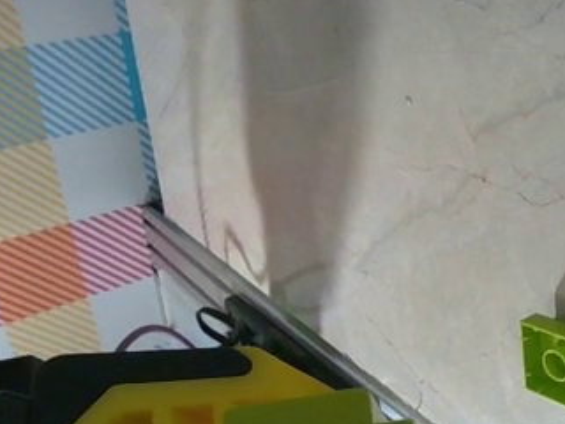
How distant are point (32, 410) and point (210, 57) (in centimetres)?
39.4

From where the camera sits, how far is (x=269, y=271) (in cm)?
50.6

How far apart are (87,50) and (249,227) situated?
284 mm

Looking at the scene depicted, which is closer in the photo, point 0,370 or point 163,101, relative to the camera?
point 0,370

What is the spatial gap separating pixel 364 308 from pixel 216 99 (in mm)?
195

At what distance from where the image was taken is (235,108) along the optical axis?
47.9cm

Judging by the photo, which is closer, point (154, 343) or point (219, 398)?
point (219, 398)

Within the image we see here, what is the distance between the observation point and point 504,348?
30.1cm

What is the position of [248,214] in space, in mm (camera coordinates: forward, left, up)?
(511, 24, -3)

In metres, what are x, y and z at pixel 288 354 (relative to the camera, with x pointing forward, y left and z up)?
(0.489, -0.005, -0.101)

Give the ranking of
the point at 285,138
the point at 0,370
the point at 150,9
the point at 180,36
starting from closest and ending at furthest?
the point at 0,370, the point at 285,138, the point at 180,36, the point at 150,9

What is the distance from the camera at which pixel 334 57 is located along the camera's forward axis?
360mm

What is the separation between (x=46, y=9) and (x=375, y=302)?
1.453ft

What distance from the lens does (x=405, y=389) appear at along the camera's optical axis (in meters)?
0.383

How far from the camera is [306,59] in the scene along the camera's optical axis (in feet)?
1.255

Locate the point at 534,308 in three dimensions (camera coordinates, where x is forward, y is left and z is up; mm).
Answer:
(277, -104, -40)

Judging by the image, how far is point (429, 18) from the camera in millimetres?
289

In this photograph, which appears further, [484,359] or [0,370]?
[484,359]

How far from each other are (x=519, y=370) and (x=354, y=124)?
0.484 feet

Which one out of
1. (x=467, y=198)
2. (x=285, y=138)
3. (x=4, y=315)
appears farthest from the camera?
(x=4, y=315)

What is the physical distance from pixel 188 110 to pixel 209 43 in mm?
84

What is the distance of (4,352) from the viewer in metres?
0.725

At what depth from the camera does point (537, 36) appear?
9.54 inches
